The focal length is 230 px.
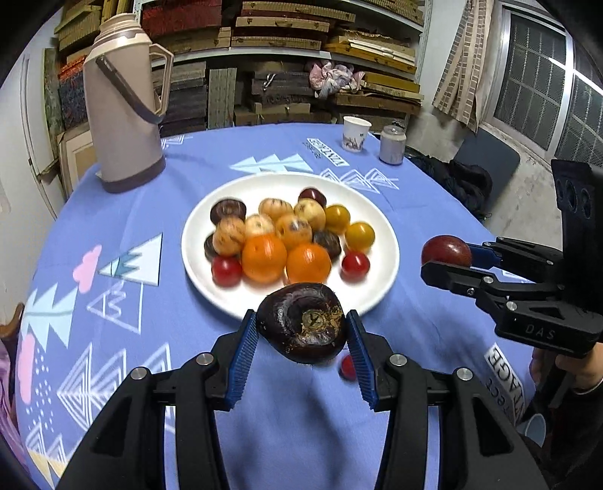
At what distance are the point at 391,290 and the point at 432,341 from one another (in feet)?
0.264

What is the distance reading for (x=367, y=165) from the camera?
0.501 m

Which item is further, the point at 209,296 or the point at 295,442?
the point at 209,296

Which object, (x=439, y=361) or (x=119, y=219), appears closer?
(x=439, y=361)

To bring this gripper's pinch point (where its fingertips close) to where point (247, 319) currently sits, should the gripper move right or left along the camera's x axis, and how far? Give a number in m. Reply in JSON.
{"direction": "left", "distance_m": 0.027}

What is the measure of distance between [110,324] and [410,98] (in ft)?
6.273

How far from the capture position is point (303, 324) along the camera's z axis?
0.356 ft

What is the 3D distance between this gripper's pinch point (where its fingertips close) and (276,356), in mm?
92

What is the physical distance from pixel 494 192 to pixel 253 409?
1.559 metres

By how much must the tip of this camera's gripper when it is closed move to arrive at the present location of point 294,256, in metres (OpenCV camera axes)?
(-0.007, -0.035, 0.092)

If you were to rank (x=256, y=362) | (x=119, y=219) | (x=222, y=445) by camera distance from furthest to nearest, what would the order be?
(x=119, y=219) → (x=256, y=362) → (x=222, y=445)

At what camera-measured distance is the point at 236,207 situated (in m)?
0.250

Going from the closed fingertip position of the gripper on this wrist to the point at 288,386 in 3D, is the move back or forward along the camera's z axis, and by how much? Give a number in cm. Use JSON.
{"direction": "forward", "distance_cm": 5.0}

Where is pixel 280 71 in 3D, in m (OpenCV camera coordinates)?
(-0.131, -1.129, 1.077)

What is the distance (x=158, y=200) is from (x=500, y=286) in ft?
1.509

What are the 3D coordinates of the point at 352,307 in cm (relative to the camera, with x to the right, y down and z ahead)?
(4.9, 5.0, 22.3)

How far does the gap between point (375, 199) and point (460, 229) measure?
18.4 cm

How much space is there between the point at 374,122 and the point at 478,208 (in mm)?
937

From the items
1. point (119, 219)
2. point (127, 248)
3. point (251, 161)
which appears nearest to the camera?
point (127, 248)

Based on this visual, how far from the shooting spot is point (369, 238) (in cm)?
26.8

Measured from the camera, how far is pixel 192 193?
35.9cm

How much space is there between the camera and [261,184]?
0.344m

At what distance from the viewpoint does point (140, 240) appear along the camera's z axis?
0.904 ft

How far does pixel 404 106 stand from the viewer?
1306 millimetres

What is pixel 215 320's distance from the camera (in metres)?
0.215

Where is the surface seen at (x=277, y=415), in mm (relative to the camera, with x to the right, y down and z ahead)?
(-21, 133, 161)

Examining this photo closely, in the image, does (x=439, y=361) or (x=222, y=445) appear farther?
(x=439, y=361)
